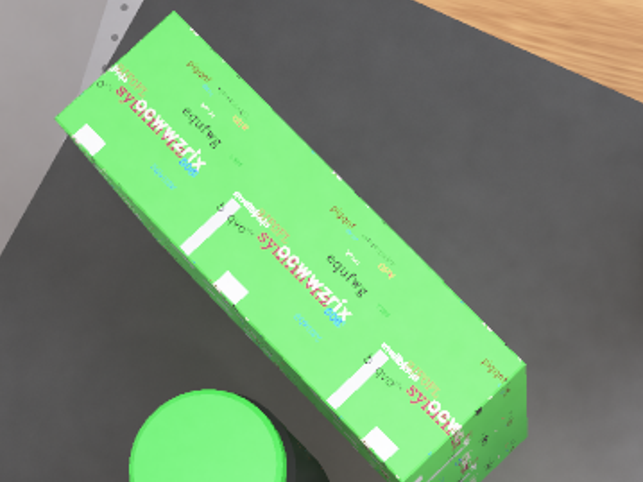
* **distance from the spot at pixel (249, 271) to the box located at (305, 267):** 2.0 centimeters
* **camera-to-box located at (305, 267) distance:** 61.2 centimeters
* **straight-line distance the spot at pixel (420, 344) to the spot at pixel (389, 464):** 4.3 centimeters
* **the spot at pixel (312, 473) range from camera:** 69.7 centimeters
* **estimated 3D distance, the spot at pixel (312, 473) to the spot at pixel (316, 199):** 13.4 centimeters
* **depth reading for the spot at pixel (226, 375):** 79.1 centimeters
* **measured depth of the spot at pixel (389, 464):** 59.1 centimeters
* **the spot at pixel (316, 199) camera distance:** 61.8 centimeters
